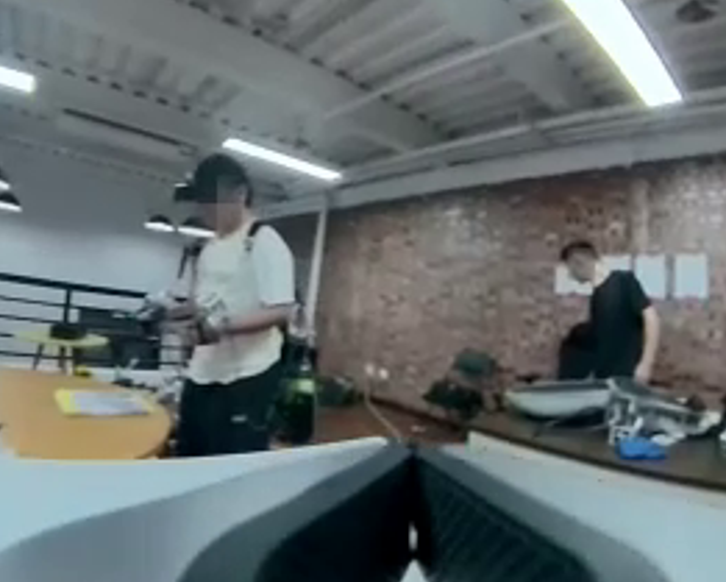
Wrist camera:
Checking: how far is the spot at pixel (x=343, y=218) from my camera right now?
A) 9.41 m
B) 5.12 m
B
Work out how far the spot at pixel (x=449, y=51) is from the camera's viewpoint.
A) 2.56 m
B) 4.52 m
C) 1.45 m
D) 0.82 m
A
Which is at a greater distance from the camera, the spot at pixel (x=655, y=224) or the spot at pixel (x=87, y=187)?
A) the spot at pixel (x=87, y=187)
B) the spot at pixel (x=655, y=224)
A
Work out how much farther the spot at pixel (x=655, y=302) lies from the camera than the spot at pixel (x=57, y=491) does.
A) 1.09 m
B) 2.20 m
B
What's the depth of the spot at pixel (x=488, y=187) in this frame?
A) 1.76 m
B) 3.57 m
B
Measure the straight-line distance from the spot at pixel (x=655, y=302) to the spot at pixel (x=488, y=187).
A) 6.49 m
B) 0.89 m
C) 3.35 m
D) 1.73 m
D
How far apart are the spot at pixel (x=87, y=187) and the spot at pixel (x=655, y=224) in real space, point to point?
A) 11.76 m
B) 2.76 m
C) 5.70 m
C
